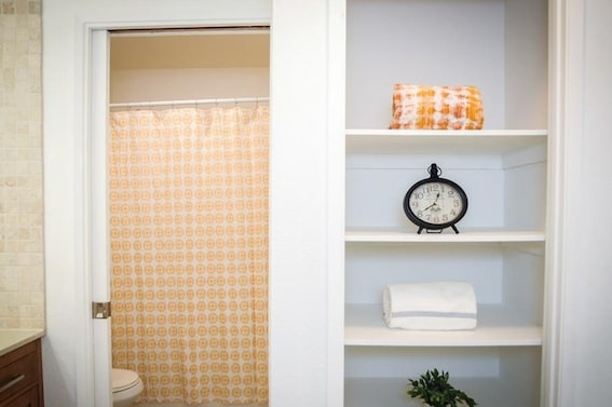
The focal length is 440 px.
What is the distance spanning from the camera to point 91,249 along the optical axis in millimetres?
1797

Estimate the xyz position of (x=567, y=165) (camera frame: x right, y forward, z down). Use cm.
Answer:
(81, 139, -12)

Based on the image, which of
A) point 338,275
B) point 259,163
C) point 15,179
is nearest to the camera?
point 338,275

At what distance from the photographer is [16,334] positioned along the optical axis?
5.67 feet

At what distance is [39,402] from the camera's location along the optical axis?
68.3 inches

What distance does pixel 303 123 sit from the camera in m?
1.40

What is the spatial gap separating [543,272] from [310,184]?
94 cm

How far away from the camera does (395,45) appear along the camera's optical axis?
78.2 inches

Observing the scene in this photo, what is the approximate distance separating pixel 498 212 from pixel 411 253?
417 mm

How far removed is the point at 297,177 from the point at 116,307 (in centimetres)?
201

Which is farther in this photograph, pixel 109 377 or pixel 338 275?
pixel 109 377

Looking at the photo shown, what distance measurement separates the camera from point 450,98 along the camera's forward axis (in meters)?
1.55

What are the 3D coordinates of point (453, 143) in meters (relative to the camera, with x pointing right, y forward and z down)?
(0.54, 1.62, -0.22)

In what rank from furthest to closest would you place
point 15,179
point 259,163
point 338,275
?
point 259,163 → point 15,179 → point 338,275

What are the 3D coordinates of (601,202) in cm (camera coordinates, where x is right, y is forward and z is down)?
(92, 139, 0)

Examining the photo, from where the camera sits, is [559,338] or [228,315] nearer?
[559,338]

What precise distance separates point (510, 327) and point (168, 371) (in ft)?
7.11

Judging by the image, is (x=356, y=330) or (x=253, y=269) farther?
(x=253, y=269)

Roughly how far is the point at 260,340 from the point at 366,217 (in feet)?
4.28

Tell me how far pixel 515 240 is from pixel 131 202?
2.23 meters

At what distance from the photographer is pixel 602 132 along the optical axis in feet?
4.57

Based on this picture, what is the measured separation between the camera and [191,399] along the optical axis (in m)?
2.87

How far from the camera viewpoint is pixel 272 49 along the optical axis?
1414 mm
